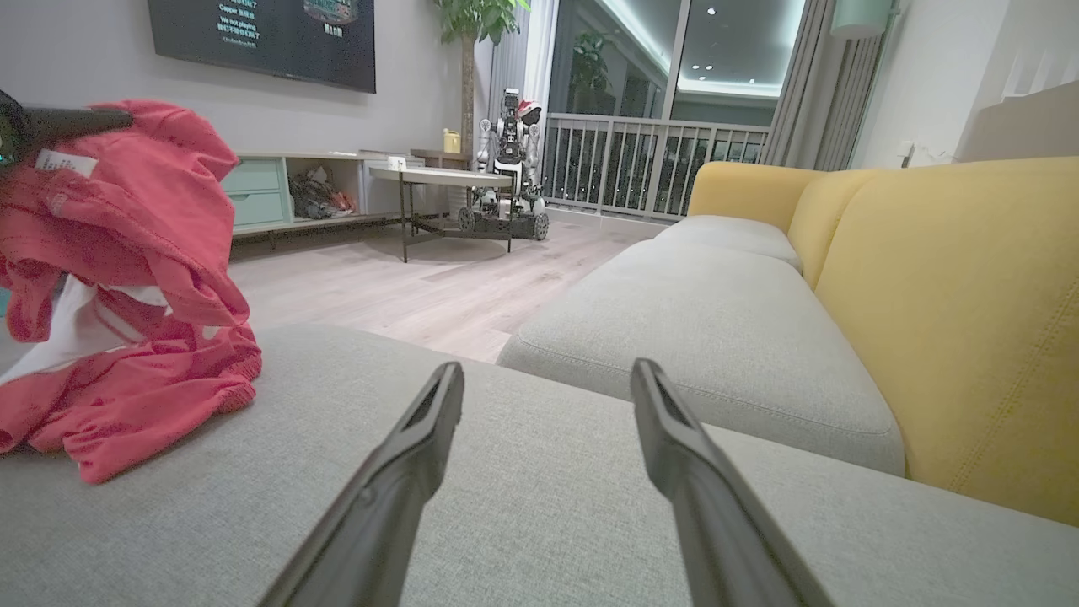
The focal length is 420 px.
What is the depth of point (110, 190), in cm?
25.2
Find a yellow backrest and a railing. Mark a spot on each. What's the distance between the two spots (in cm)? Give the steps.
Yellow backrest: at (949, 281), depth ≈ 54.6 cm
Railing: at (624, 163), depth ≈ 389.1 cm
Gap across the image ≈ 157.9 cm
Depth gap = 389.1 - 54.6 = 334.5 cm
Straight-line distance = √(gap across the image² + depth gap²) = √(157.9² + 334.5²) = 369.9 cm
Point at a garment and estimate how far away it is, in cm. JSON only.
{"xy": [144, 365], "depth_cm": 33.3}
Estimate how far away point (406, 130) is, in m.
3.10
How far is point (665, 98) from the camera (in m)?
3.57
